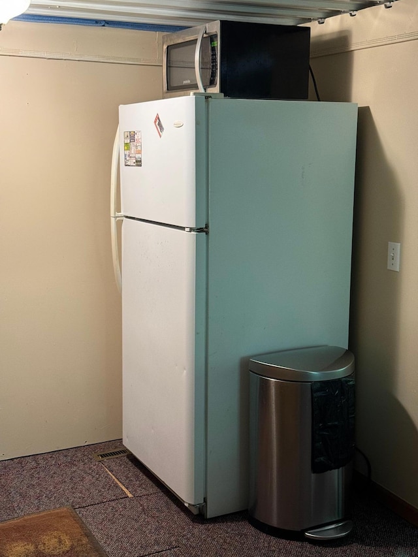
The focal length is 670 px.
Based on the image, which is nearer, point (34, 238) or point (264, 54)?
point (264, 54)

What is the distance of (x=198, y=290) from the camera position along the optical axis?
2660 millimetres

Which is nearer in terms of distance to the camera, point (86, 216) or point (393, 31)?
point (393, 31)

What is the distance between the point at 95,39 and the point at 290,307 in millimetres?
1637

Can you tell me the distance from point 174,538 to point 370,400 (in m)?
1.05

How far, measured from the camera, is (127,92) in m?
3.39

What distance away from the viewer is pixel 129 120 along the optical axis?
3.04 meters

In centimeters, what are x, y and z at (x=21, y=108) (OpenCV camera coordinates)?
(-89, -81, 318)

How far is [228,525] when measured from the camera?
2.77 metres

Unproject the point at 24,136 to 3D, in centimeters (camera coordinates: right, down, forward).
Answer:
(-89, -68, 321)

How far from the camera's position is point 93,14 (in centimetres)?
304

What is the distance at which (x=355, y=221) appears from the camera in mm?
3035

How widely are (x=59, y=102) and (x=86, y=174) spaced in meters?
0.37

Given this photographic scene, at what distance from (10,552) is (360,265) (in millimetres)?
1932

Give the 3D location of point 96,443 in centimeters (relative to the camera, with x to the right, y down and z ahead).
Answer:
(-61, 89, 360)

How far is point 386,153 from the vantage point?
281cm

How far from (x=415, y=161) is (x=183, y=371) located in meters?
1.26

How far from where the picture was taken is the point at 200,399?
2738mm

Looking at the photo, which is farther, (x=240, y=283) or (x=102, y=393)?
(x=102, y=393)

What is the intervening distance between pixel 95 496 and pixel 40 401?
0.65 metres

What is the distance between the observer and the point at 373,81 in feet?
9.29
